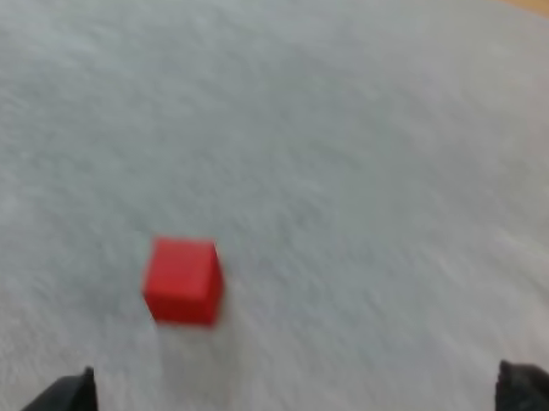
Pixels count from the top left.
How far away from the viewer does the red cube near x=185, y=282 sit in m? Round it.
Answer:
~0.44 m
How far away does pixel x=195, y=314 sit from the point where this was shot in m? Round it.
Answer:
~0.45 m
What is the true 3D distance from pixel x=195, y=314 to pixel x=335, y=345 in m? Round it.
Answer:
~0.09 m
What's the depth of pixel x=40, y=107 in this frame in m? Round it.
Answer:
~0.60 m
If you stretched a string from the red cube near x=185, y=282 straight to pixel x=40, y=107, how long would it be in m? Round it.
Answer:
~0.24 m
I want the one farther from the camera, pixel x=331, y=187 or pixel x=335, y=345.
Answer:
pixel x=331, y=187
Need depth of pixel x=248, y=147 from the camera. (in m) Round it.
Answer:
~0.55 m
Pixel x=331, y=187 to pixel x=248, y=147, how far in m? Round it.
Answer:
~0.07 m
